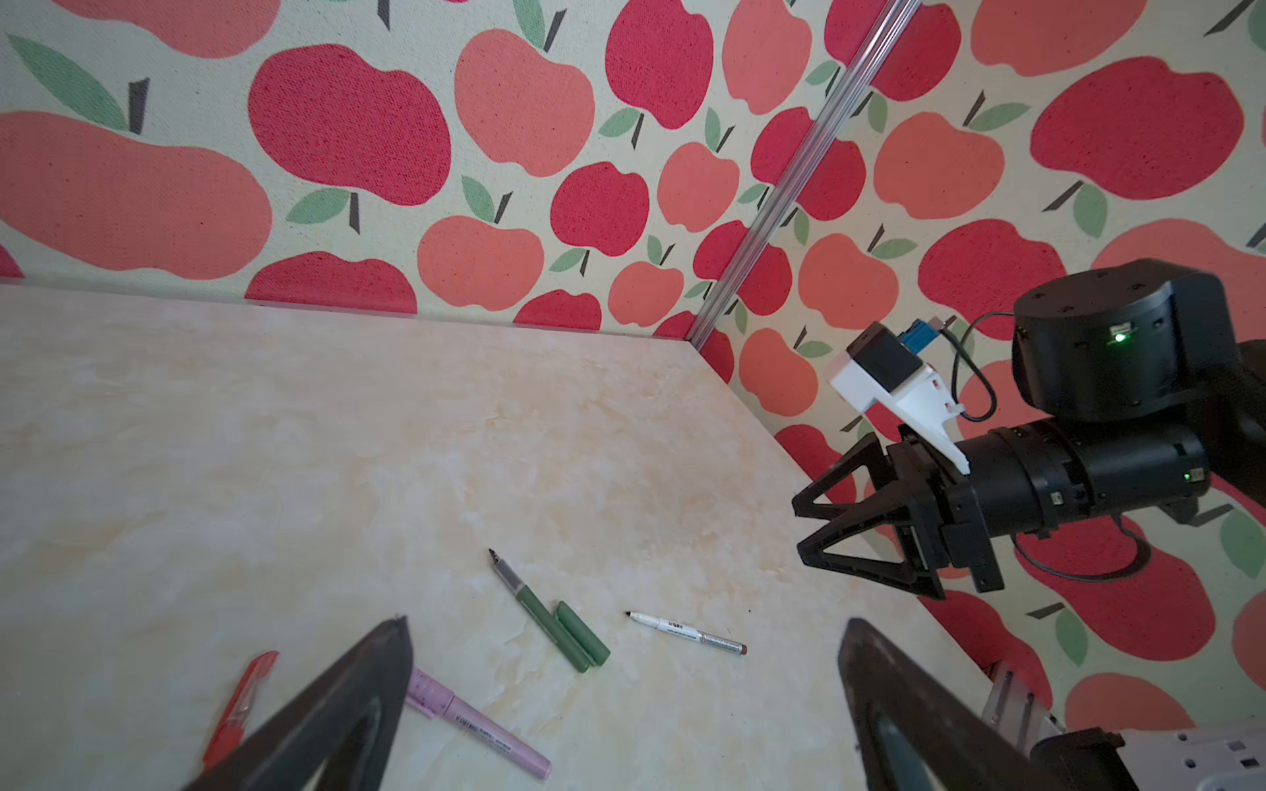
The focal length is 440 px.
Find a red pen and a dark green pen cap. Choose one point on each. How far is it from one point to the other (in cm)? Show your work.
Red pen: pixel (231, 729), depth ≈ 24.3 cm
Dark green pen cap: pixel (564, 614), depth ≈ 37.6 cm
Offset across the image ≈ 16.5 cm
Depth offset = 37.6 − 24.3 = 13.3 cm
Distance = √(offset across the image² + depth offset²) = √(16.5² + 13.3²) = 21.2 cm
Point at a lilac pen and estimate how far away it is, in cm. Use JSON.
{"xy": [432, 699], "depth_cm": 29.3}
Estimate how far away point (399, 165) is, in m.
0.511
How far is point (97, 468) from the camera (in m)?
0.306
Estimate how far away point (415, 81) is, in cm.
47.4
